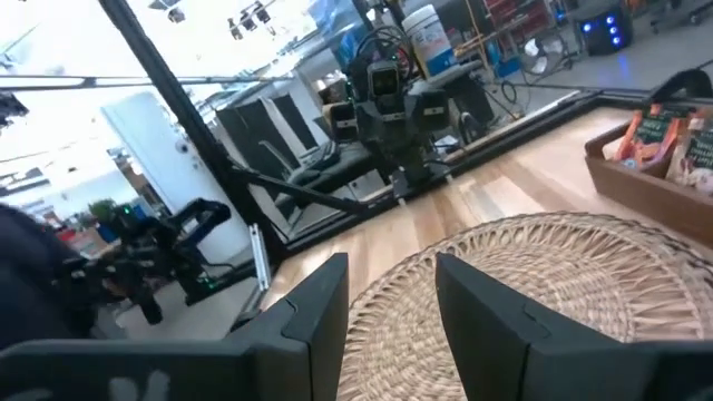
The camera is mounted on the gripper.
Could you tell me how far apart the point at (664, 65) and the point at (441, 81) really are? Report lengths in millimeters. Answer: 3155 mm
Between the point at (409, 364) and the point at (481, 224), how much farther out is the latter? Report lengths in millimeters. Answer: 171 mm
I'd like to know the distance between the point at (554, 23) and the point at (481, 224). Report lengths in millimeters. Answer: 5541 mm
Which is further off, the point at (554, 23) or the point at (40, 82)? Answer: The point at (554, 23)
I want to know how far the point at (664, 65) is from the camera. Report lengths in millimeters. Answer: 3046 mm
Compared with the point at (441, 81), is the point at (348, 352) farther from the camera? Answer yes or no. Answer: No
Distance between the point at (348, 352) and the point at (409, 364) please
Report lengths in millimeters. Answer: 88 mm
